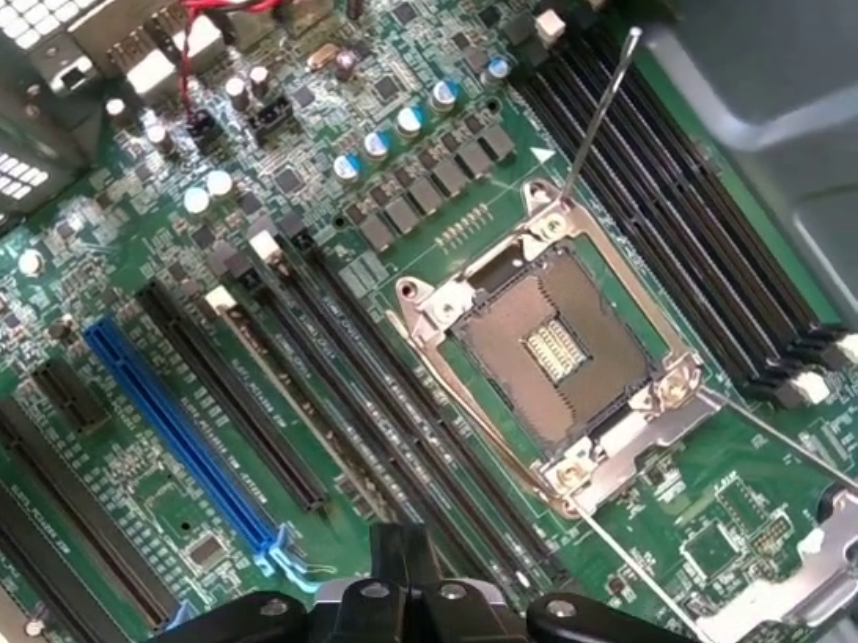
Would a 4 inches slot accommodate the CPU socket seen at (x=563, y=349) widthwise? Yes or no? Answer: yes
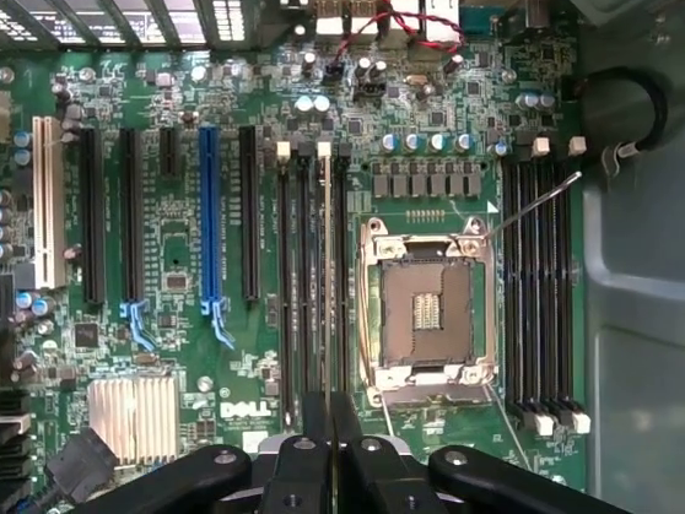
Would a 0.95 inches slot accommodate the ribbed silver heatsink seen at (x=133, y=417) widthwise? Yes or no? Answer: no
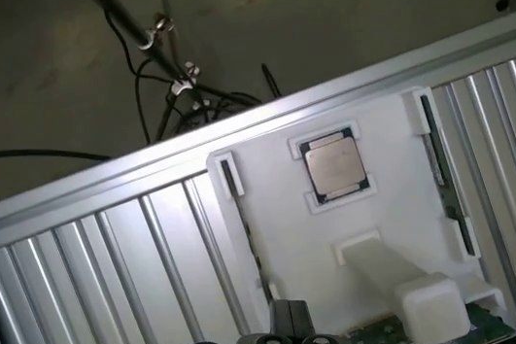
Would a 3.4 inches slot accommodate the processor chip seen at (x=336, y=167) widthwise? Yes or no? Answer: yes
